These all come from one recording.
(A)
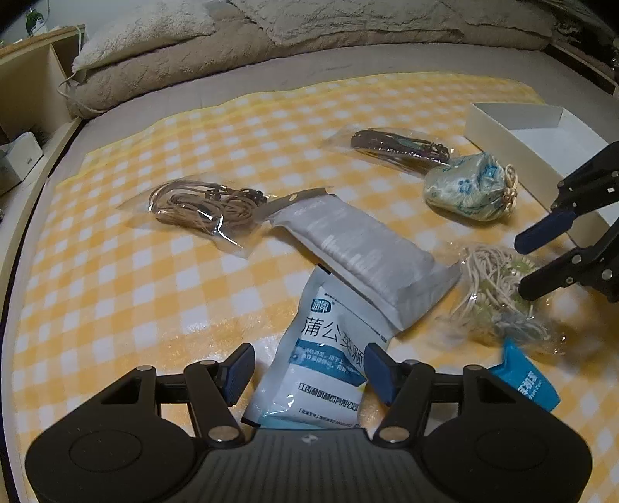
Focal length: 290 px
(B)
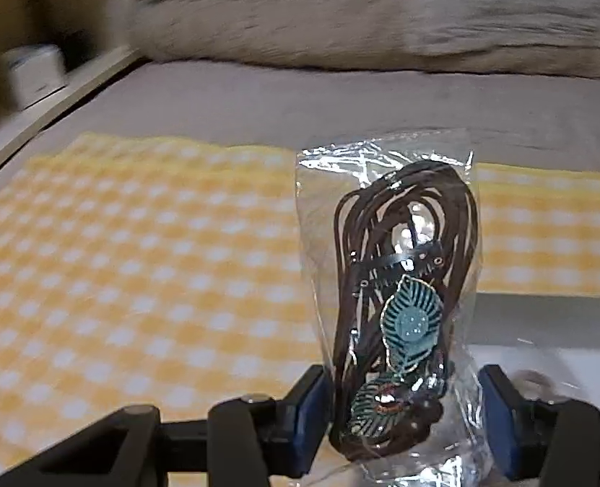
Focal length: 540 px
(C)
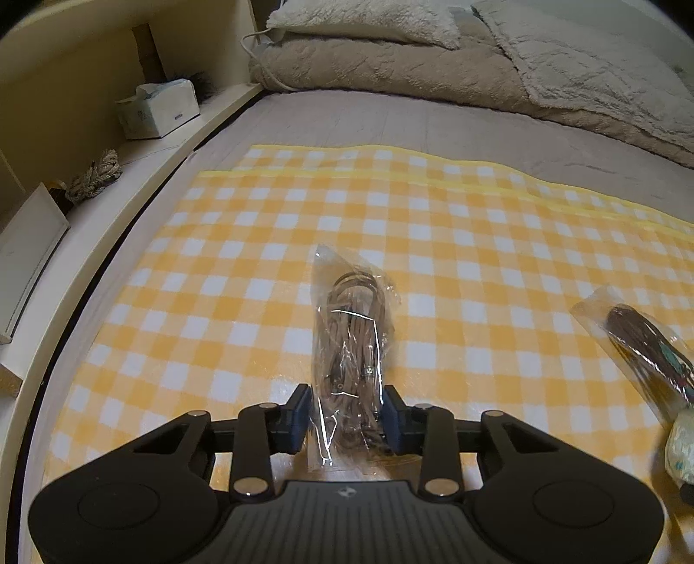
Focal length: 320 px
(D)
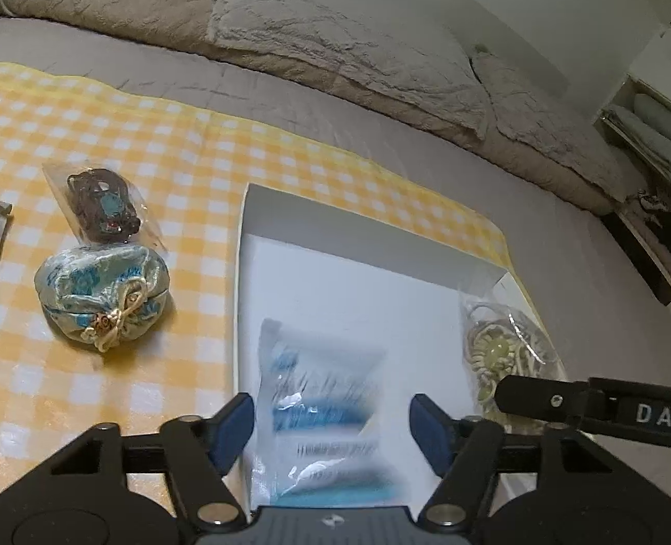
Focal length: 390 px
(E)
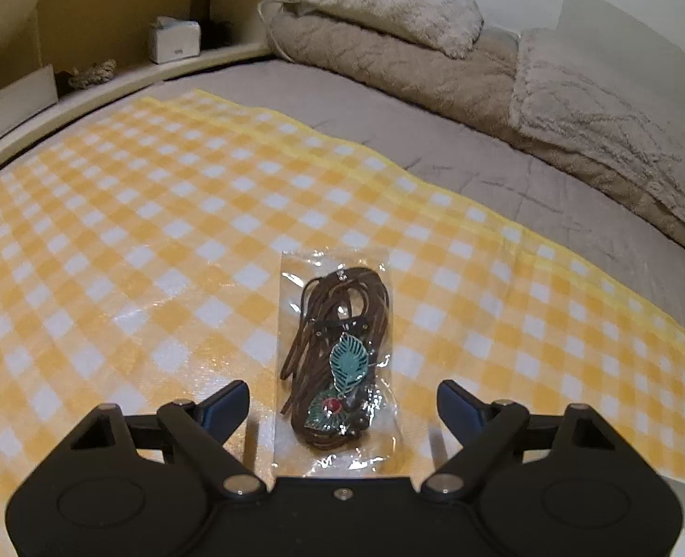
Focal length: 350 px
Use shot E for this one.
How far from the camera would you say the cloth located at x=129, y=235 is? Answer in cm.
23.4 centimeters.
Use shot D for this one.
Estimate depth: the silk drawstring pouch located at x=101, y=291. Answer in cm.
The depth is 19.4 centimeters.
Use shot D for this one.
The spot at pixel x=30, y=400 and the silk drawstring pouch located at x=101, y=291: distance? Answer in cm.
It comes to 7.7 centimeters.
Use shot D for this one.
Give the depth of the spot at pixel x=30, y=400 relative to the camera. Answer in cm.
Looks like 15.5 centimeters.
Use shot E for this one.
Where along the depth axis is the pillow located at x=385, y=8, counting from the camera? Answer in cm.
Its depth is about 51.3 centimeters.
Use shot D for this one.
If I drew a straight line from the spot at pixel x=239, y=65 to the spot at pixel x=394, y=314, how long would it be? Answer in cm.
Around 60.7 centimeters.
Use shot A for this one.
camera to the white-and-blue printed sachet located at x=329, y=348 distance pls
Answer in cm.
Somewhere near 14.9 centimeters.
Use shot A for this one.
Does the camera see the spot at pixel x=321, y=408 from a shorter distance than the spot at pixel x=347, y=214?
yes
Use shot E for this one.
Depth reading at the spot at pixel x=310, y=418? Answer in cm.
Somewhere near 16.1 centimeters.
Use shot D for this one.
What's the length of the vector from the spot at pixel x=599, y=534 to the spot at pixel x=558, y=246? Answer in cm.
approx 85.3 centimeters
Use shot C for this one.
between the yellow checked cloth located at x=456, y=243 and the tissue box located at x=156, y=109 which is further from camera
The tissue box is more distant.
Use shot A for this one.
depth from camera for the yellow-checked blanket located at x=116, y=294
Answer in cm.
Approximately 20.1 centimeters.
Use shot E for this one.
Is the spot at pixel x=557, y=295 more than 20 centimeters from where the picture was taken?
yes
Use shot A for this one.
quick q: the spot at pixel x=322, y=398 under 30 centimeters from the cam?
yes
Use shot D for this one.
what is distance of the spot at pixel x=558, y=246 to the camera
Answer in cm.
75.8 centimeters.
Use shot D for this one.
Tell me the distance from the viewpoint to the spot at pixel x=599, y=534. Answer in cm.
About 4.2 centimeters.
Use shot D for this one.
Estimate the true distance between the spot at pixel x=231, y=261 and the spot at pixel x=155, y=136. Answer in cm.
20.2 centimeters or so.
